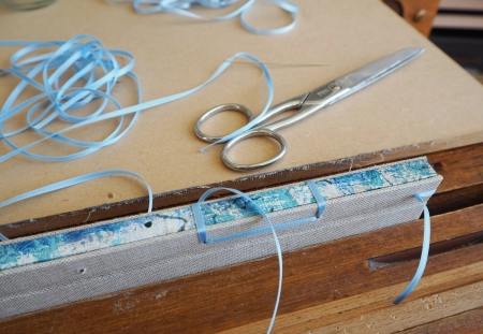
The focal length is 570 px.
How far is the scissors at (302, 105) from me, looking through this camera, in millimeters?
About 400 millimeters.
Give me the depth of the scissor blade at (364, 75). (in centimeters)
Roughly 41.7 centimeters from the viewpoint.
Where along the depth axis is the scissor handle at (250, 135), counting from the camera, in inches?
Somewhere near 15.1 inches.
